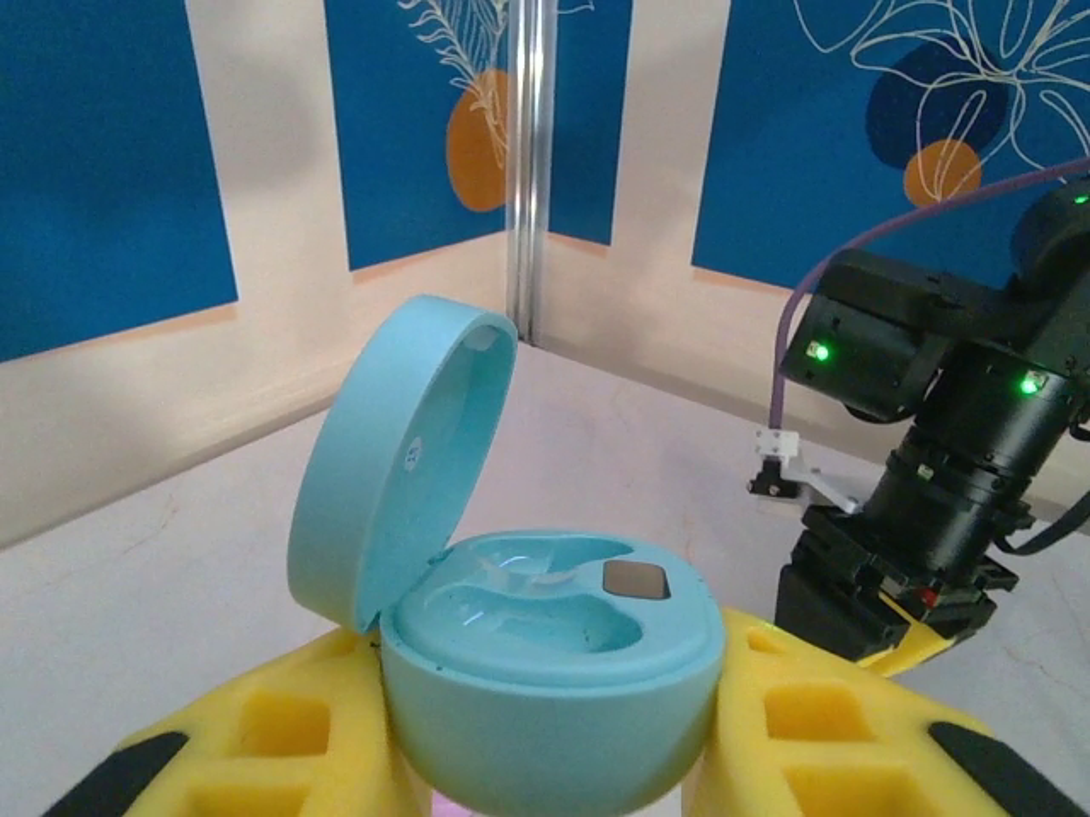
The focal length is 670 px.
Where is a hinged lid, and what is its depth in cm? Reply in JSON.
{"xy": [406, 433], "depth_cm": 6.4}
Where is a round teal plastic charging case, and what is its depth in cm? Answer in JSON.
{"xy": [554, 656], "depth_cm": 6.4}
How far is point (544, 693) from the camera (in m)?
0.060
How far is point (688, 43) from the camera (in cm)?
69.2
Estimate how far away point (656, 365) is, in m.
0.854
